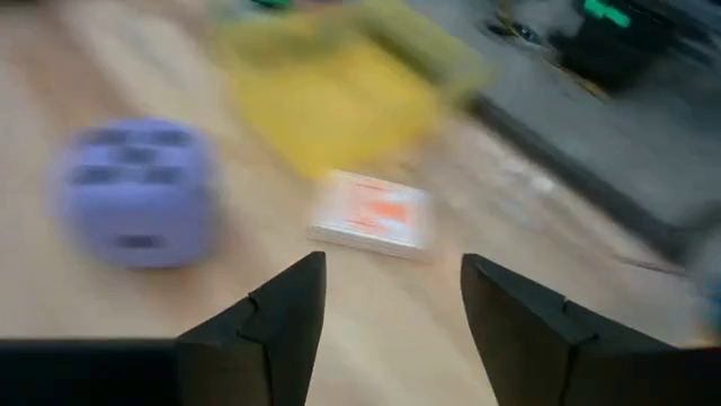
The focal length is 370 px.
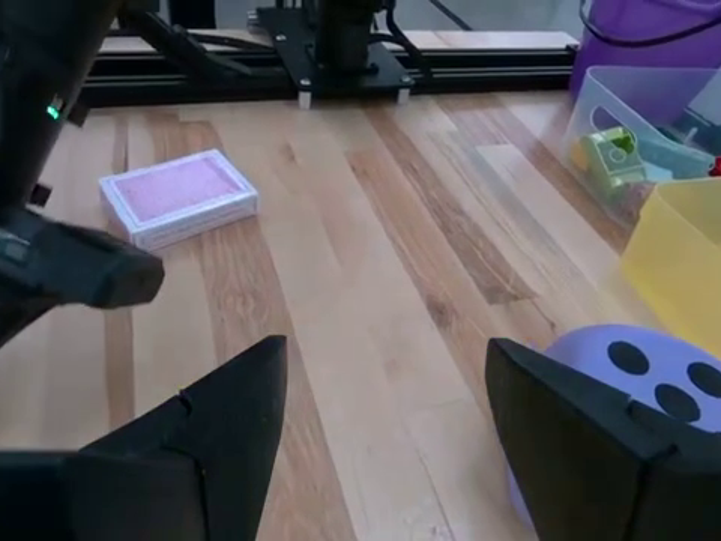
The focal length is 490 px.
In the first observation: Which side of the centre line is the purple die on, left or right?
Left.
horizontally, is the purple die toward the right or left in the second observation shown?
Right.
